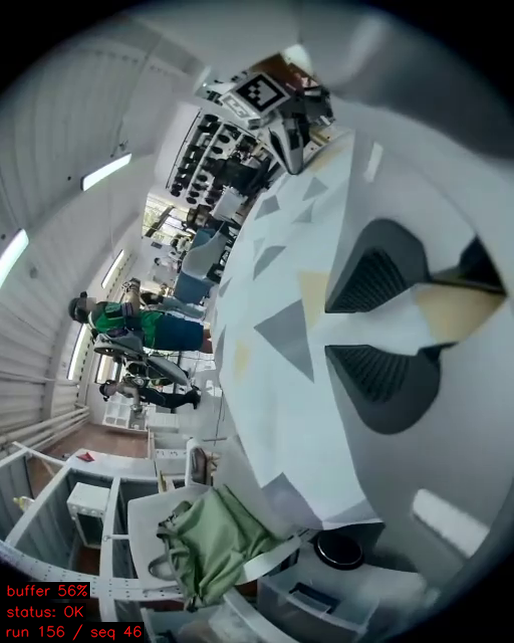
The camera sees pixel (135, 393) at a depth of one hundred seventy-one centimetres.
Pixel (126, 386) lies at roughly one hundred sixty-nine centimetres from the camera.
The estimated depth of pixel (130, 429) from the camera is two hundred sixty-three centimetres.
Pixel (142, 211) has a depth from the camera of three hundred twenty-one centimetres.
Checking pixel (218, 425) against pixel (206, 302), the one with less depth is pixel (218, 425).
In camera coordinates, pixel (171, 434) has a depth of two hundred twenty-six centimetres.
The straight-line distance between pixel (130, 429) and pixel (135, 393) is two hundred thirty-two centimetres.
